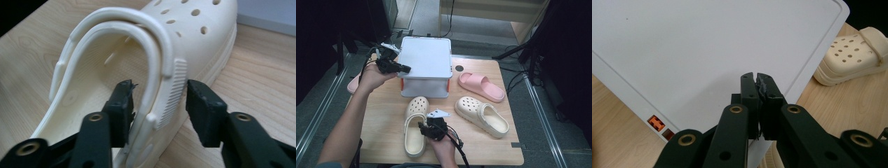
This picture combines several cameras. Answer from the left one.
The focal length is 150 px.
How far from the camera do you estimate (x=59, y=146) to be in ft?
0.205

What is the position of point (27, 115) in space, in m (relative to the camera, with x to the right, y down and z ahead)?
(-0.154, 0.040, 0.193)

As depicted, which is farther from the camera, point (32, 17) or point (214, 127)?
point (32, 17)

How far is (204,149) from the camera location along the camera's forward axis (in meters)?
0.131

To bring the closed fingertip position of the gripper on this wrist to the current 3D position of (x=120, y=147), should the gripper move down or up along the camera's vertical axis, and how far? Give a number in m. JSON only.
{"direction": "down", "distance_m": 0.025}

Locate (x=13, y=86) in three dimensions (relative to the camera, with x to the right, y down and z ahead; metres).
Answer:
(-0.201, 0.004, 0.226)

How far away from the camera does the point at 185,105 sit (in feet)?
0.312

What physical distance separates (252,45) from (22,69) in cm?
32.6

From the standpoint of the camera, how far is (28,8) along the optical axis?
1.114 feet

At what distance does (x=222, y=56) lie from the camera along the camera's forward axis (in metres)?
0.130

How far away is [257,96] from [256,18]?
96 millimetres

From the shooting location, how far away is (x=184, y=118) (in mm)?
141

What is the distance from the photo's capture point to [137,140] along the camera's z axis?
0.254ft

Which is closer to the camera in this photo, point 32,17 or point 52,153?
point 52,153

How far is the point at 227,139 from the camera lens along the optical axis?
0.067 meters

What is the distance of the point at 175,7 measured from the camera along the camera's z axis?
130 millimetres

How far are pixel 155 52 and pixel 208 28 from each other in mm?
57

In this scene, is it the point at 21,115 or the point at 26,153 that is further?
the point at 21,115

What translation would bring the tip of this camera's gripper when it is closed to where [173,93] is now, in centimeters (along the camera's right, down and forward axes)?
(0.4, -0.2, -3.6)

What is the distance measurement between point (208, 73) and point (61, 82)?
11.4cm

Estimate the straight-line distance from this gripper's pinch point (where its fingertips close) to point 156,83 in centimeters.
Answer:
2.7

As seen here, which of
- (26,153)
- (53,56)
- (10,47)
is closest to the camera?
(26,153)

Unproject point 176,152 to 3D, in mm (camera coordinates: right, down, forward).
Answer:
(26, 61, 135)

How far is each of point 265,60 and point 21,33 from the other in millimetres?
402

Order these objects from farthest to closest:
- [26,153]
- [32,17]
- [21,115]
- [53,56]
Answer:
[32,17], [53,56], [21,115], [26,153]

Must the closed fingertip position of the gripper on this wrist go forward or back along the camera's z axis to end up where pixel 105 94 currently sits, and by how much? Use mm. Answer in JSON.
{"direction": "forward", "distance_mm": 43}

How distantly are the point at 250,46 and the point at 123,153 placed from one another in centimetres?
17.5
